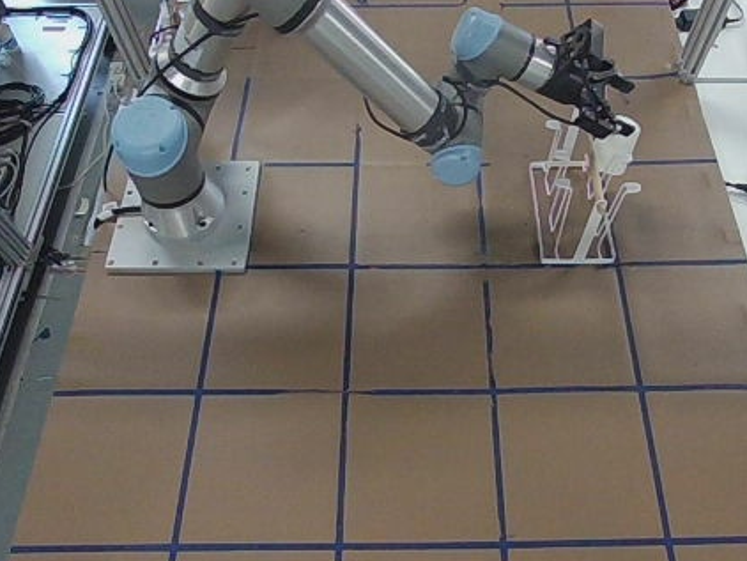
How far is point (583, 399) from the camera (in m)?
1.05
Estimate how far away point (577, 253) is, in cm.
116.7
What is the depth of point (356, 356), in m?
1.09
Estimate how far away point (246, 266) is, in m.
1.18
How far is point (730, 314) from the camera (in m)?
1.12
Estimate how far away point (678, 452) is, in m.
1.00
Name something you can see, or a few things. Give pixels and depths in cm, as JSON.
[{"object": "white wire cup rack", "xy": [572, 227], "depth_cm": 120.7}]
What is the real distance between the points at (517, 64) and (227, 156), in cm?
62.1
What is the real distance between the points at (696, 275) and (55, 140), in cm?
207.2
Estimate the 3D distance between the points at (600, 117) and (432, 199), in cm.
36.2
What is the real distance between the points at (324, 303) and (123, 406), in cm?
36.6
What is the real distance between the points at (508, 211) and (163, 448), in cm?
73.1
